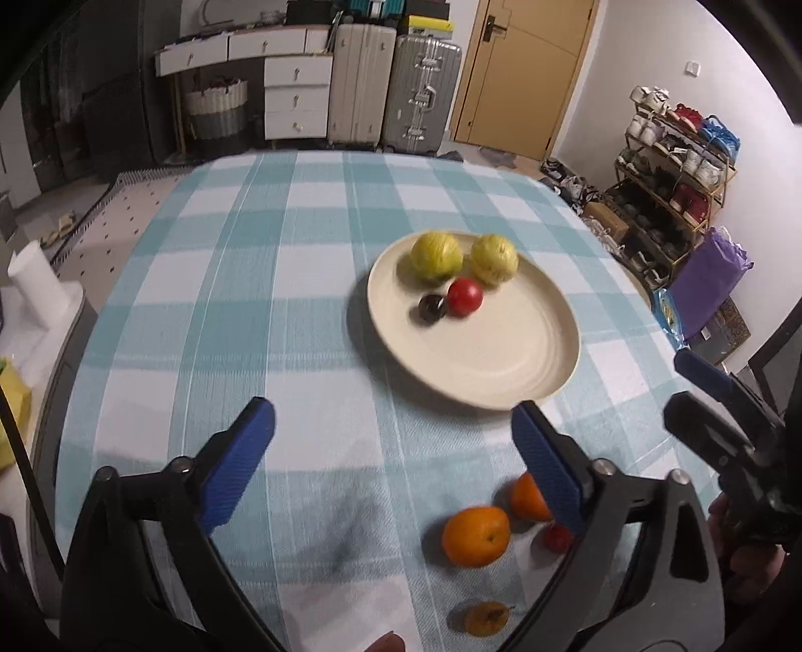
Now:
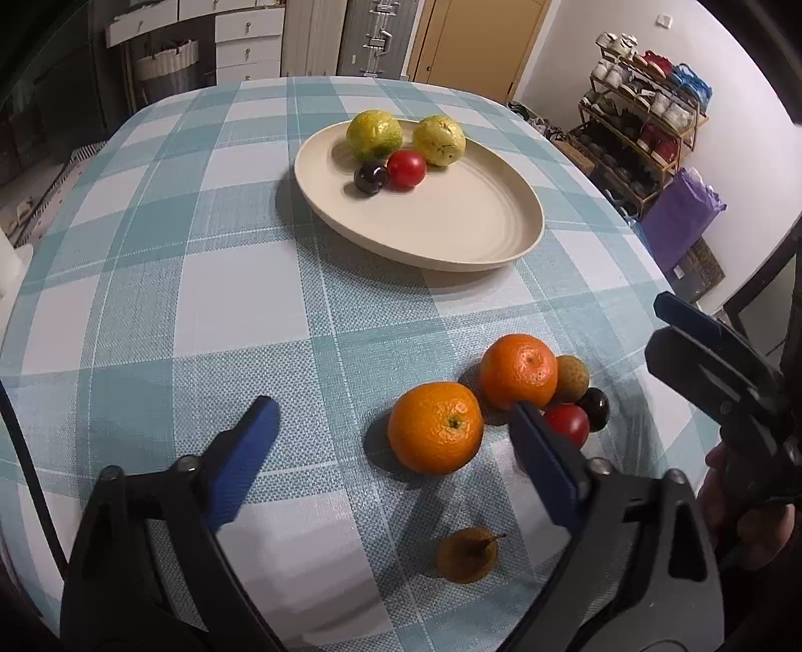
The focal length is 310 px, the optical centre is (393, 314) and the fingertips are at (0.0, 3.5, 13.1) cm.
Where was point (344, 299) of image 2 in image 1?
[411, 429]
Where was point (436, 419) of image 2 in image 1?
[477, 534]
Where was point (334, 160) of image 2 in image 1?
[399, 278]
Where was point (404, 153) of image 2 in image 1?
[464, 282]
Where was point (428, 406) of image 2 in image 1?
[472, 526]
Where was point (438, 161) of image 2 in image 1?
[492, 281]
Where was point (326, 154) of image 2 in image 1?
[392, 272]
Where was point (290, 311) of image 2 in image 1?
[366, 438]
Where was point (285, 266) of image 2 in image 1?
[360, 395]
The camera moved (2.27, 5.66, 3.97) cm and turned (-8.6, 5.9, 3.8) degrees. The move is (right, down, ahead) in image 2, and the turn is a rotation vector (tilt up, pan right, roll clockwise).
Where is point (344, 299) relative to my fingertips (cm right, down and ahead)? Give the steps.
Same point in image 1: (411, 429)
Lens distortion: too large to triangulate
Depth by eye: about 17.2 cm
Right of the camera = (x - centre x) * depth / focal length = (344 - 393) * 17.2 / 310 = -2.7 cm
Down from the camera = (y - centre y) * depth / focal length = (299 - 314) * 17.2 / 310 = -0.8 cm
From the fingertips = (right, down, depth) - fingertips = (-2.7, -0.8, 17.2) - (0.0, 3.5, 13.1) = (-2.7, -4.3, 4.1) cm
If I closed now, would that point be between the fingertips? no
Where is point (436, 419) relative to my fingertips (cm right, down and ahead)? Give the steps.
Same point in image 1: (477, 534)
Lens distortion: too large to triangulate
Depth by eye: about 11.2 cm
Right of the camera: about 1.7 cm
Down from the camera: about 4.0 cm
From the fingertips = (right, down, depth) - fingertips = (1.7, 4.0, 11.2) - (0.0, 3.5, 13.1) = (1.7, 0.5, -1.9) cm
If I closed now, would that point be between the fingertips? yes
